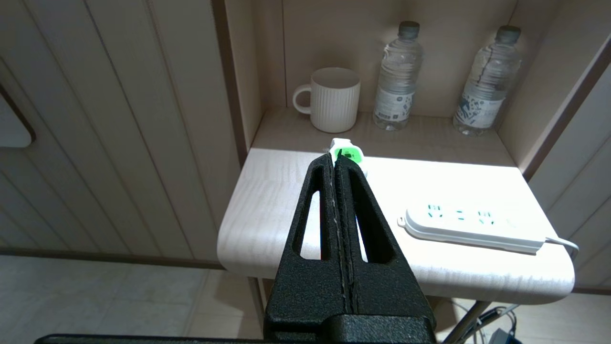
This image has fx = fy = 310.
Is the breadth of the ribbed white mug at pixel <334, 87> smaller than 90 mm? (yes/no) No.
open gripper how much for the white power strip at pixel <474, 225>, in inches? From the image, the width of the white power strip at pixel <474, 225> is estimated at 2.1 in.
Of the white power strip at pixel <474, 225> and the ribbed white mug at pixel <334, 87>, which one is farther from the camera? Out of the ribbed white mug at pixel <334, 87> and the white power strip at pixel <474, 225>, the one further from the camera is the ribbed white mug.
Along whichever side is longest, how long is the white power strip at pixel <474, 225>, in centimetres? The object referred to as the white power strip at pixel <474, 225> is roughly 16.7 cm long.
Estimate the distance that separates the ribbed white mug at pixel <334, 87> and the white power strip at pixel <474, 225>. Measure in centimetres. The real-world distance between the ribbed white mug at pixel <334, 87> and the white power strip at pixel <474, 225> is approximately 32.5 cm.
